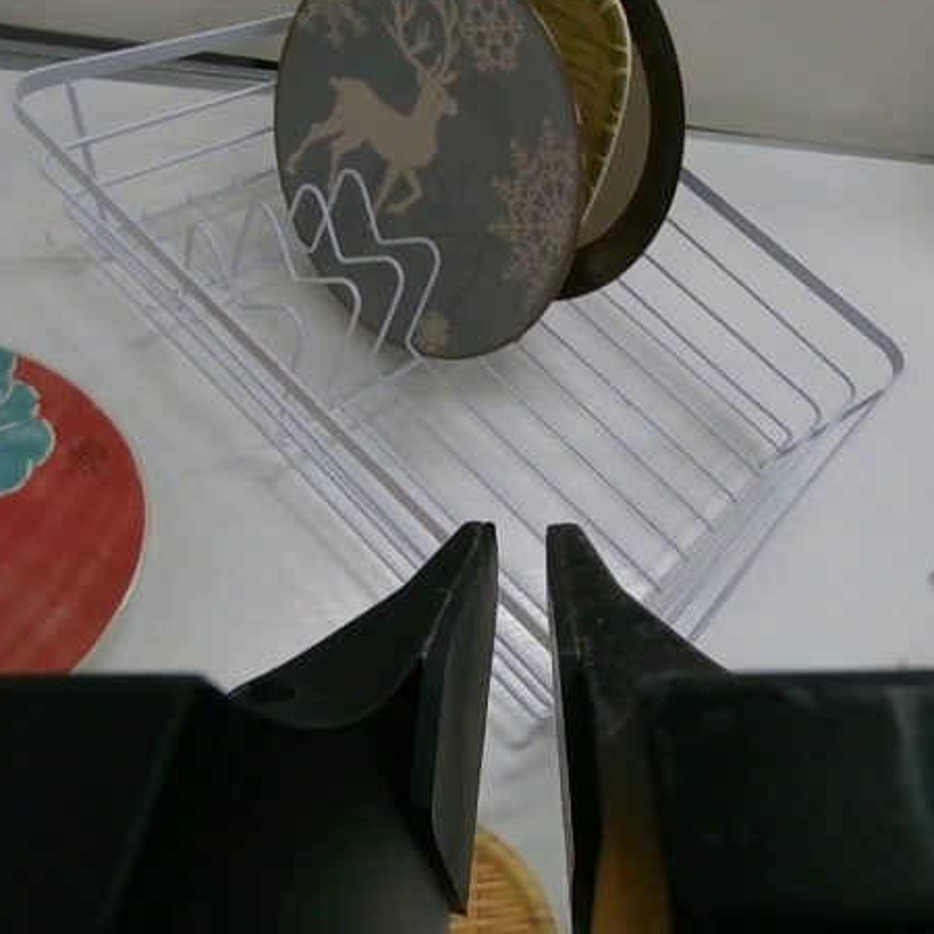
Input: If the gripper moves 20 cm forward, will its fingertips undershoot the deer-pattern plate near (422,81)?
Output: Yep
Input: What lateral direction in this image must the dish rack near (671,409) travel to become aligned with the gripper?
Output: Left
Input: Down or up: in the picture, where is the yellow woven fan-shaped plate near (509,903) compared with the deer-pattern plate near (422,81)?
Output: Down
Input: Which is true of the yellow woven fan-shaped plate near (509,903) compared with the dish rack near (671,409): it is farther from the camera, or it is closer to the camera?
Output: Closer
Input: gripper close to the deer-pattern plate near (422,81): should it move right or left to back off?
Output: Right
